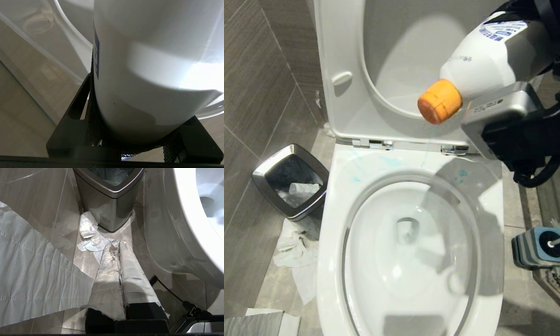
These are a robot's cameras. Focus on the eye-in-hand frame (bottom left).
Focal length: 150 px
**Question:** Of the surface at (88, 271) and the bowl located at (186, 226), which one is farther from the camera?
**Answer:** the surface at (88, 271)

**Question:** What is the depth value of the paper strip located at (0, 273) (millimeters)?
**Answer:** 120 millimeters

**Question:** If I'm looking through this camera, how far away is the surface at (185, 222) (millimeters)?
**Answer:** 327 millimeters

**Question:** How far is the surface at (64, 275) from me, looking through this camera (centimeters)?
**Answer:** 28.9 centimeters

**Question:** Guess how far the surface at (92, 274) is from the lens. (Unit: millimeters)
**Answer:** 702 millimeters

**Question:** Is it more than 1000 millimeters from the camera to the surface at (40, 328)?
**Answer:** no

